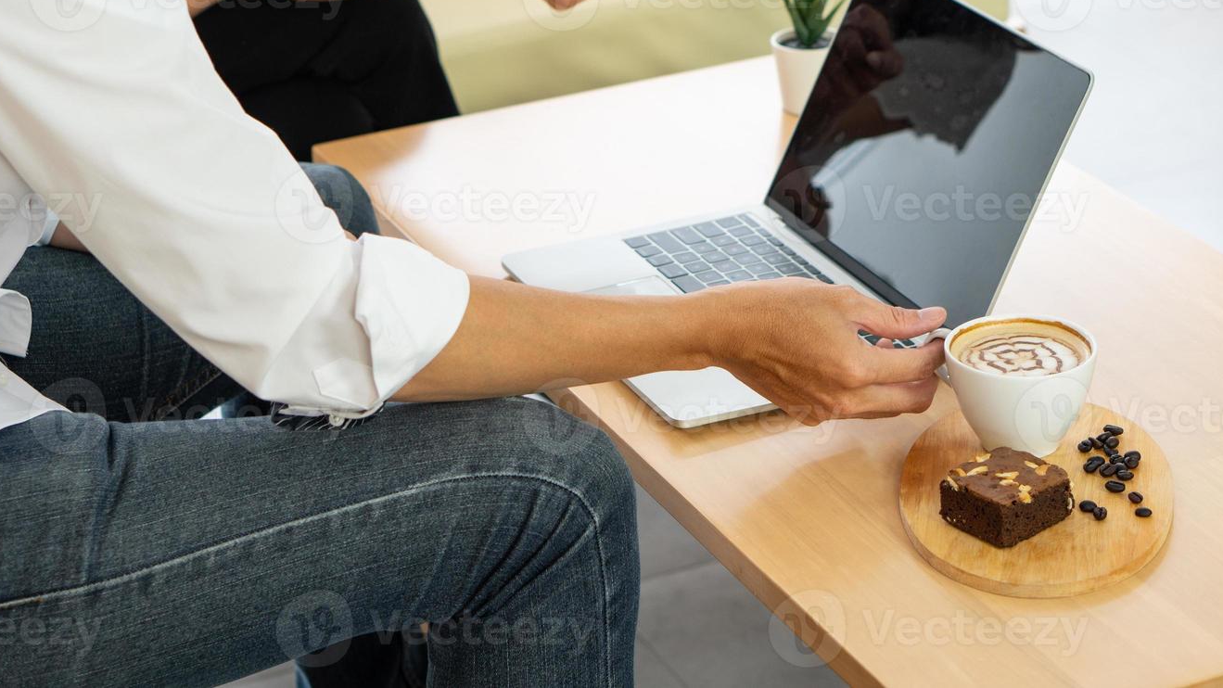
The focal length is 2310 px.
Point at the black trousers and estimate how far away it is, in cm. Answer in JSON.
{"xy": [326, 63], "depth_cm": 234.7}
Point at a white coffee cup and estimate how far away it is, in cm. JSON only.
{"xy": [1019, 395], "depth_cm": 142.7}
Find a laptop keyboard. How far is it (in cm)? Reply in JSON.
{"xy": [726, 256], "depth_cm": 174.4}
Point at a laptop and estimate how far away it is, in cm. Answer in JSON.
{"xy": [862, 180], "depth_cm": 173.4}
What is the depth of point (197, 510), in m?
1.386
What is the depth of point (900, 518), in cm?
144.6
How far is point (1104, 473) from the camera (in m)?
1.445
